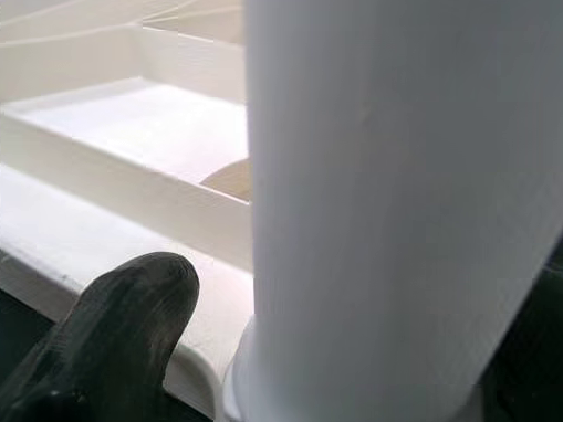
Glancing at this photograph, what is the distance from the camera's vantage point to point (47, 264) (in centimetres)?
12.3

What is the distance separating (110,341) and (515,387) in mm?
61

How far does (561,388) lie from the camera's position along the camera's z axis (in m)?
0.062

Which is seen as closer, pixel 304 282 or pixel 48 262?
pixel 304 282

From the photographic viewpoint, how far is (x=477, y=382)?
68 mm

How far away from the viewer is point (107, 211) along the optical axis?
143mm

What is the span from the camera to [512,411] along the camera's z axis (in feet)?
0.224

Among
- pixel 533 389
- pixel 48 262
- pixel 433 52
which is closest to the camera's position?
pixel 433 52

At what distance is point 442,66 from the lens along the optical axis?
0.143ft

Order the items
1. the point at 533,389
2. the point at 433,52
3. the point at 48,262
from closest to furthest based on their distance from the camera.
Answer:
the point at 433,52 → the point at 533,389 → the point at 48,262

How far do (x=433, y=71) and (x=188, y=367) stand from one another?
8.2cm

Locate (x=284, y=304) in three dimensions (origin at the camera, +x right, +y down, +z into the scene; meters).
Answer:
(0.000, 0.013, 0.063)

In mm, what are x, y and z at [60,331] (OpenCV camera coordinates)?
(-32, 17, 63)

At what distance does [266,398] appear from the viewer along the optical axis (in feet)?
0.238

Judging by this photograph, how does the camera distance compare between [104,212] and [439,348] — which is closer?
[439,348]

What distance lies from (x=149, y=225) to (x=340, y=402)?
0.092 metres

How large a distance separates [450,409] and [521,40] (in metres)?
0.052

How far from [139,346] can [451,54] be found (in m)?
0.056

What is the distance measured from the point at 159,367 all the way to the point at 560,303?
6.2 cm

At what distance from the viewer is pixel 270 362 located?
2.76 inches

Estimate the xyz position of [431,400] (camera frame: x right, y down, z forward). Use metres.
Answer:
(0.021, 0.027, 0.062)

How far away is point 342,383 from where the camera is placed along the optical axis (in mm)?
62

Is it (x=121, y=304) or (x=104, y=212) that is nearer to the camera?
(x=121, y=304)
